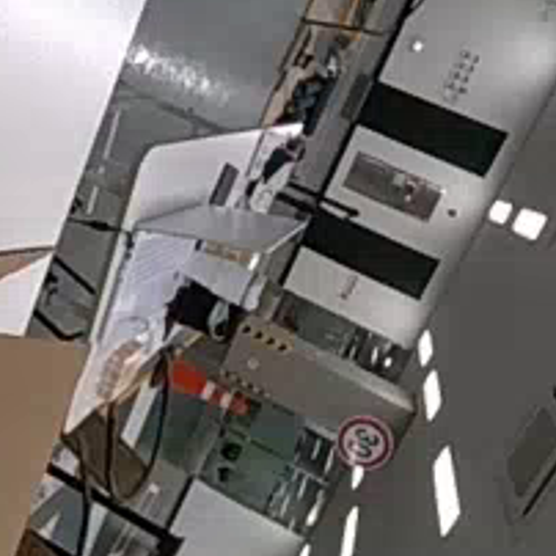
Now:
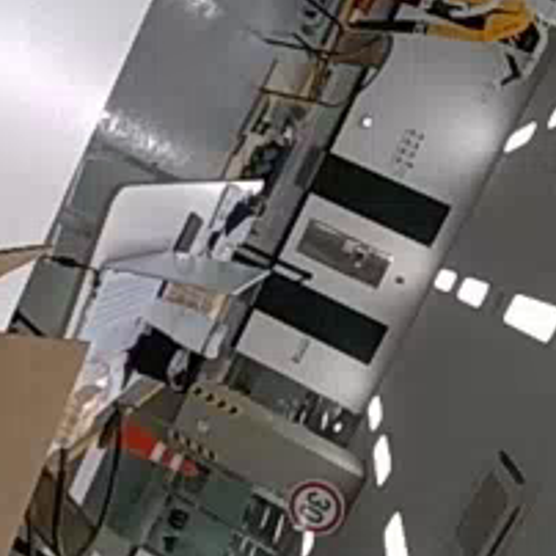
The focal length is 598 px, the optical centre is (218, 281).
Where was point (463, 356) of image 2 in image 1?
[518, 291]
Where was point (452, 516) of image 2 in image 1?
[502, 451]
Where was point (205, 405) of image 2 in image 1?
[253, 343]
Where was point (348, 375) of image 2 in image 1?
[398, 310]
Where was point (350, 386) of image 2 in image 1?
[400, 321]
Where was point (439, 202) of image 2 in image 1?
[494, 129]
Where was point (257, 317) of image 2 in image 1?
[304, 255]
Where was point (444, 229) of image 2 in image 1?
[500, 158]
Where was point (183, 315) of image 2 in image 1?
[221, 267]
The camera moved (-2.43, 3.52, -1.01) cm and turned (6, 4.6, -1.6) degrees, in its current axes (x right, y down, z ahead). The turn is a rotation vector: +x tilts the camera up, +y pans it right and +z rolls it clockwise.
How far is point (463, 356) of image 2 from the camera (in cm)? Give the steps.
In image 1: (518, 291)
Lens distortion: small
With the camera's turn undone = (518, 291) rotated by (-6, -4.6, 1.6) degrees = (461, 360)
Shift in y = 360 - 356 = 4 px, too small to triangulate
Depth ≈ 629.8 cm
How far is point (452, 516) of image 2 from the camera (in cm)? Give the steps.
In image 1: (502, 451)
Lens distortion: small
With the camera's turn undone = (502, 451) rotated by (-6, -4.6, 1.6) degrees = (449, 521)
Shift in y = 521 - 516 = 5 px, too small to triangulate
Depth ≈ 450.0 cm
